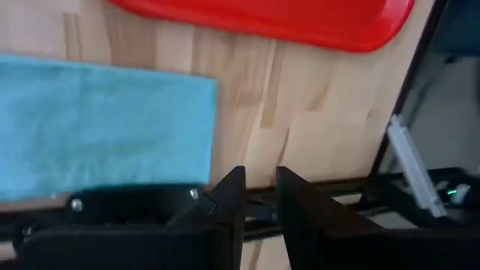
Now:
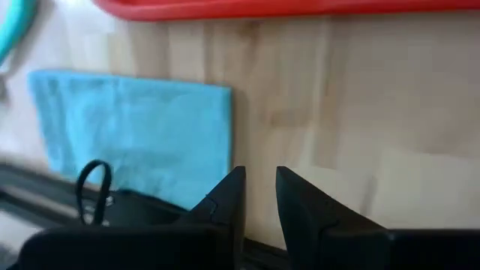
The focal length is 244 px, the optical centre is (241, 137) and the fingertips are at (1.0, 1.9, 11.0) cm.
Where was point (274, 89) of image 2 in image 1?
[243, 78]
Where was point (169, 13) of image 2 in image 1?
[176, 15]
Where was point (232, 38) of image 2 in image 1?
[217, 41]
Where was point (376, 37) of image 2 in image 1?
[296, 53]
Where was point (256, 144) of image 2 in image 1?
[227, 119]
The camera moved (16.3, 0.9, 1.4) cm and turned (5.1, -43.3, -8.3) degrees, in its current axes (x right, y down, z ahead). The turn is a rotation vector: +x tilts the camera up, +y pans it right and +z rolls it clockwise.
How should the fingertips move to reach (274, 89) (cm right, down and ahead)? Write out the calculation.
In image 1: (243, 78)
Lens distortion: small
With the camera's turn undone = (243, 78) rotated by (-5.1, 43.3, 8.3) degrees = (484, 102)
Disparity in x = 484 - 274 = 210 px
Pixels from centre = 484 - 241 = 243 px
Depth = (focal length · move right - pixels from centre · move ahead) / disparity = (244 · 16.3 - 243 · 1.4) / 210 = (3977.2 - 340.2) / 210 = 3637 / 210 = 17.3 cm
Right of the camera = (x - centre x) · depth / focal length = (274 - 241) · 17.3 / 244 = 2.3 cm
Down from the camera = (y - centre y) · depth / focal length = (89 - 137) · 17.3 / 244 = -3.4 cm
Offset = (right, down, depth) - fingertips = (2.3, -3.4, 17.3) - (1.0, 1.9, 11.0) = (1.3, -5.3, 6.3) cm
Is that point where the fingertips would close? no
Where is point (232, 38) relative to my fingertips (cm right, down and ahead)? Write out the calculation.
In image 1: (217, 41)
Lens distortion: small
With the camera's turn undone = (217, 41) rotated by (-5.1, 43.3, 8.3) degrees = (444, 56)
Disparity in x = 444 - 232 = 212 px
Pixels from centre = 444 - 241 = 203 px
Depth = (focal length · move right - pixels from centre · move ahead) / disparity = (244 · 16.3 - 203 · 1.4) / 212 = (3977.2 - 284.2) / 212 = 3693 / 212 = 17.4 cm
Right of the camera = (x - centre x) · depth / focal length = (232 - 241) · 17.4 / 244 = -0.6 cm
Down from the camera = (y - centre y) · depth / focal length = (38 - 137) · 17.4 / 244 = -7.1 cm
Offset = (right, down, depth) - fingertips = (-0.6, -7.1, 17.4) - (1.0, 1.9, 11.0) = (-1.6, -9.0, 6.4) cm
Is that point where the fingertips would close? no
